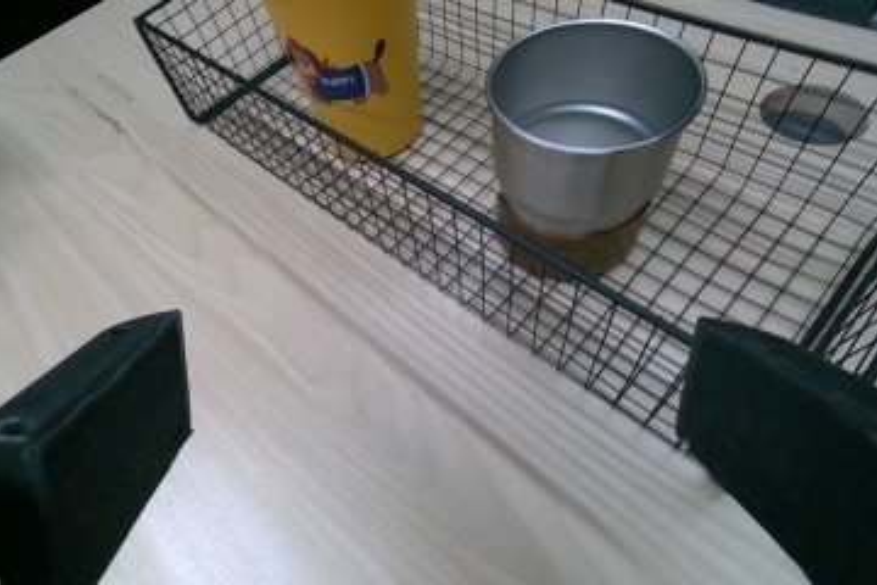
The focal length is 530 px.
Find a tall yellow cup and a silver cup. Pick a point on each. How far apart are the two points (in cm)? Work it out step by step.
Tall yellow cup: at (349, 40), depth ≈ 24.4 cm
Silver cup: at (598, 81), depth ≈ 23.4 cm
Gap in the image plane ≈ 11.3 cm
Depth gap = 24.4 - 23.4 = 1.0 cm
Total distance = sqrt(gap in the image plane^2 + depth gap^2) = sqrt(11.3^2 + 1.0^2) = 11.3 cm
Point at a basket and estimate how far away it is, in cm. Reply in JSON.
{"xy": [761, 252], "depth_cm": 24.1}
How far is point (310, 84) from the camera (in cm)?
27.4
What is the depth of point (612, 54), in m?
0.22
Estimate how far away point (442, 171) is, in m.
0.30
